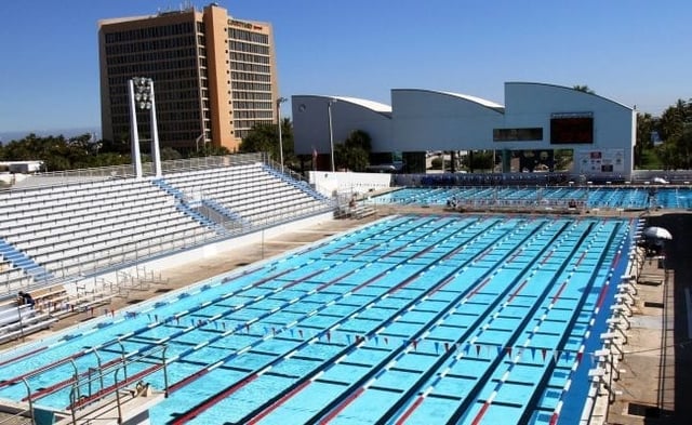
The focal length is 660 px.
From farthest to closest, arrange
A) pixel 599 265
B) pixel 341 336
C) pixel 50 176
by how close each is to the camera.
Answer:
1. pixel 50 176
2. pixel 599 265
3. pixel 341 336

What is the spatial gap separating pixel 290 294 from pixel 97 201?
32.6ft

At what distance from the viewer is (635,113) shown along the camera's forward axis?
44625 mm

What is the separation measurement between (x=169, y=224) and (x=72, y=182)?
4.13 meters

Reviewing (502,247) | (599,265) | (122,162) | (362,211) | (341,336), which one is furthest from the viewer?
(122,162)

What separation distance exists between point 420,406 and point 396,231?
17652 mm

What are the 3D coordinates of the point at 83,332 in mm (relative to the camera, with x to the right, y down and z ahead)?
(-5957, 2727, 15023)

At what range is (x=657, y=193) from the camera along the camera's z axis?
3878 cm

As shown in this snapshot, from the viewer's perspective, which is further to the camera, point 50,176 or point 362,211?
point 362,211

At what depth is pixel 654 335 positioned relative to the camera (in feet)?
41.1

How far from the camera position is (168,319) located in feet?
52.3

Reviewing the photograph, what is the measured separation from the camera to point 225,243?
24453mm

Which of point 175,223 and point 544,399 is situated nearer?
point 544,399

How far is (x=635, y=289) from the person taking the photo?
15875 millimetres

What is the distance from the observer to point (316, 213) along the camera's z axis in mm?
31188

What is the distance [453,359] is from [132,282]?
1072cm

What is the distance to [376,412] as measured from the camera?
1025 centimetres

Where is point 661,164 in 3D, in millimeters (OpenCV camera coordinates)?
(29240, -4414, 61344)

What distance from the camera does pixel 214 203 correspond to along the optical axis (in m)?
28.2

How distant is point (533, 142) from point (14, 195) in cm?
3485

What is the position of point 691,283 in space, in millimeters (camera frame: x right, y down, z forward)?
(8473, 1750, 16219)

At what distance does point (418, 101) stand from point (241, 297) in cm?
3434

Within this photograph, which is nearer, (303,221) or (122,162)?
(303,221)
